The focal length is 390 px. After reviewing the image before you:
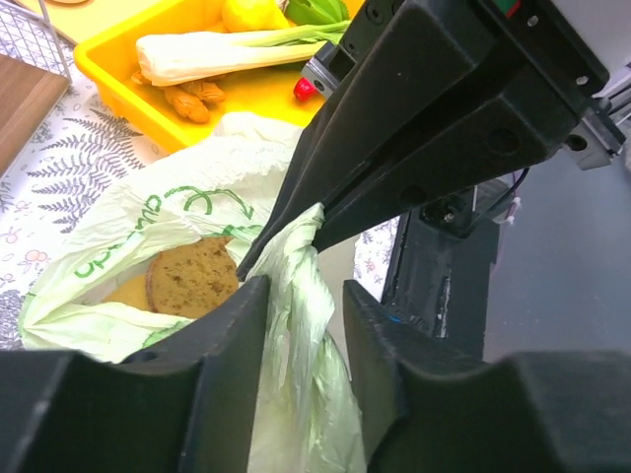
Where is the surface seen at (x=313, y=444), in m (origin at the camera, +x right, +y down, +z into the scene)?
(0.002, 0.067, 0.125)

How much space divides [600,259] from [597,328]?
11.4 cm

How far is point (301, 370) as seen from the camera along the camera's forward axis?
4.88 inches

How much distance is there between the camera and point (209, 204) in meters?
0.184

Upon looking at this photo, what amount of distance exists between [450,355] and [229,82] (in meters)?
0.470

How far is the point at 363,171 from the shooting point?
126 millimetres

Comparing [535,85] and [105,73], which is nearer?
[535,85]

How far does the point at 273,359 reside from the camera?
13.6 cm

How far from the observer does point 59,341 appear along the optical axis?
0.630 ft

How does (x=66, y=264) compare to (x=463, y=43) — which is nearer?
(x=463, y=43)

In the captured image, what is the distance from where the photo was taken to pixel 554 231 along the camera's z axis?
1.806 feet

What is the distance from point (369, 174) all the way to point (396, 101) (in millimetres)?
28

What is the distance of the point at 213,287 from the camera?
0.892 feet

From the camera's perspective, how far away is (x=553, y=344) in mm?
468

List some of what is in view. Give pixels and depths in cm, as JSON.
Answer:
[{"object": "yellow tray", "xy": [261, 91], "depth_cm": 48.6}, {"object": "lemon", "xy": [251, 15], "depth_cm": 46.4}, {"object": "leek", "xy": [212, 54], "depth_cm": 40.9}]

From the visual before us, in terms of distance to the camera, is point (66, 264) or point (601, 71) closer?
point (601, 71)

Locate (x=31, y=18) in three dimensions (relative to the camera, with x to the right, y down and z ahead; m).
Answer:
(-0.312, -0.250, 0.431)

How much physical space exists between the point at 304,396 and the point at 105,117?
1.316 ft
